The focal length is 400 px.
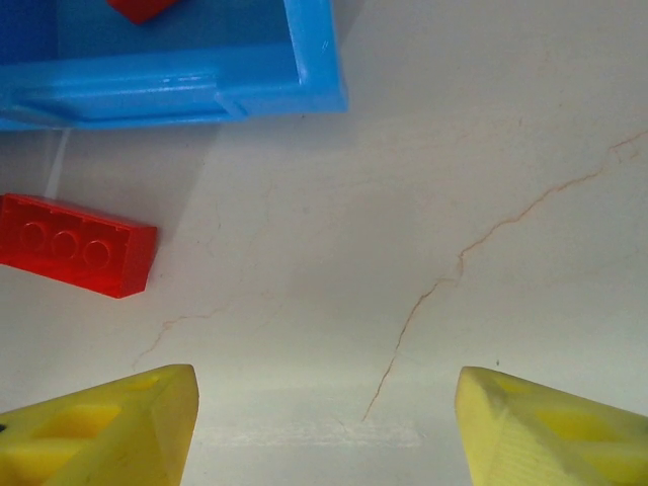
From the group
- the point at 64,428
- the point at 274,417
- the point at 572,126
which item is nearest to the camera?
the point at 64,428

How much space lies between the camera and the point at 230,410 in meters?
0.189

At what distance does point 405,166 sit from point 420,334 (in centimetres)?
7.4

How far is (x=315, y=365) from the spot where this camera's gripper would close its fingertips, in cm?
9.1

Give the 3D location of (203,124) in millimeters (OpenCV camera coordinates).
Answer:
(-55, -55, 183)

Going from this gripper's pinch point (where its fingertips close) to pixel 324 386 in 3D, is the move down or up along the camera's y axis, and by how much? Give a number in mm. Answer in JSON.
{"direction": "down", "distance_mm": 32}

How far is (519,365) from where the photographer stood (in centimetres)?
17.0

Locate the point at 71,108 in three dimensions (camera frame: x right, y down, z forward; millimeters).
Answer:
(-93, -50, 146)

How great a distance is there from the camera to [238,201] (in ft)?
0.601

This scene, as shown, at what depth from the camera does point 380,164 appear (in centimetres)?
17.3

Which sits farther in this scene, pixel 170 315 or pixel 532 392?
pixel 170 315

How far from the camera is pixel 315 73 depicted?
0.388ft

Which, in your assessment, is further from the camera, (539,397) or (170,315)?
(170,315)

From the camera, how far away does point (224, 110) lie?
14.8 centimetres

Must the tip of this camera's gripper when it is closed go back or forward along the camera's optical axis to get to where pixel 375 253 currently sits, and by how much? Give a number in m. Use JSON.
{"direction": "forward", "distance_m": 0.082}

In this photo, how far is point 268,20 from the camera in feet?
0.570

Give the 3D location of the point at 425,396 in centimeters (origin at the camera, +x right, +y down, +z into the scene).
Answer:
(4.6, 6.8, 17.6)

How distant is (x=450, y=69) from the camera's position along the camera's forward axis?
0.167 meters

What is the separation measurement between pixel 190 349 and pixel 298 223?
0.080m

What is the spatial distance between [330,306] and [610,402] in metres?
0.124

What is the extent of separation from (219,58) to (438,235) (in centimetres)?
11.0

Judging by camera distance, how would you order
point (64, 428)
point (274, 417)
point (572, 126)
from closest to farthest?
1. point (64, 428)
2. point (572, 126)
3. point (274, 417)

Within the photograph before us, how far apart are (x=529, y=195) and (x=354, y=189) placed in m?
0.073

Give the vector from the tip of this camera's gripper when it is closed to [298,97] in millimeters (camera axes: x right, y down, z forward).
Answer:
(-9, -81, 36)

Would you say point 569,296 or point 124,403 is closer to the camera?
point 124,403

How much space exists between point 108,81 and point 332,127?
3.45 inches

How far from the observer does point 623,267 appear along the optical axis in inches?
6.37
